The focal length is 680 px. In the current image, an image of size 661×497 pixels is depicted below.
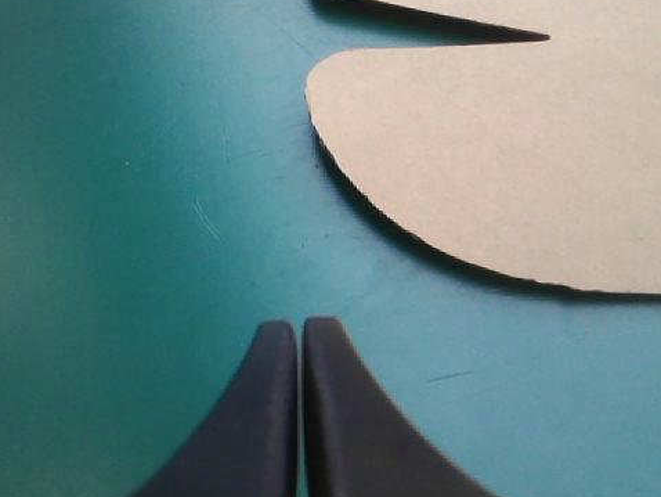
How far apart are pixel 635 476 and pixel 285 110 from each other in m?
0.173

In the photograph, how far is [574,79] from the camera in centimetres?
27.3

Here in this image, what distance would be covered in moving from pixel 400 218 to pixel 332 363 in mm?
158

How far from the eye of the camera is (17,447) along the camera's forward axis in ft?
0.746

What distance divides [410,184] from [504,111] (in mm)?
49

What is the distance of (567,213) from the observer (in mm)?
253

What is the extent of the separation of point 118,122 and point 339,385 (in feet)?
0.681

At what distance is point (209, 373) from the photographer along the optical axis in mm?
235

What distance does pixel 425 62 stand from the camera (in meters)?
0.277

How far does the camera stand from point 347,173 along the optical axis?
259mm

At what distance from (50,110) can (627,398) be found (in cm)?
23.7

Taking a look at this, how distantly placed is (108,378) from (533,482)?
14.1cm

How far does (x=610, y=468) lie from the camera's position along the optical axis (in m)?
0.224

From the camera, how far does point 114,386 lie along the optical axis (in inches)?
9.20

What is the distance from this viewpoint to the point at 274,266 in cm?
24.8

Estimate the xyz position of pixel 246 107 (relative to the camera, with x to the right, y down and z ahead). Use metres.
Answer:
(-0.034, -0.057, 0.271)

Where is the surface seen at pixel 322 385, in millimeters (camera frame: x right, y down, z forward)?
(-1, 18, 94)

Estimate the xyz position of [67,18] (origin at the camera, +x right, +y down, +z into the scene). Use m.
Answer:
(-0.115, -0.100, 0.288)
